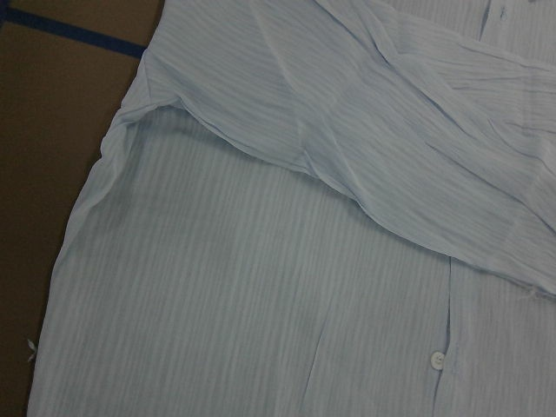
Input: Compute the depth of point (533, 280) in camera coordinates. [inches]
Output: approx. 12.6 in
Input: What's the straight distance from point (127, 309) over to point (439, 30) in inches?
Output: approx. 12.8 in
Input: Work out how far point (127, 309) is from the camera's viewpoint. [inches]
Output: approx. 9.9 in
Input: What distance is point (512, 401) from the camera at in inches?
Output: approx. 11.8 in
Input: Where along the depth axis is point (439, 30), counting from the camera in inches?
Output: approx. 13.3 in
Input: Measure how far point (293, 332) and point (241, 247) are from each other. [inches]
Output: approx. 2.6 in
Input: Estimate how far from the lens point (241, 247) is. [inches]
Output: approx. 10.8 in
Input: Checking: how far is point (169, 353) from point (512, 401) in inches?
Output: approx. 10.0 in
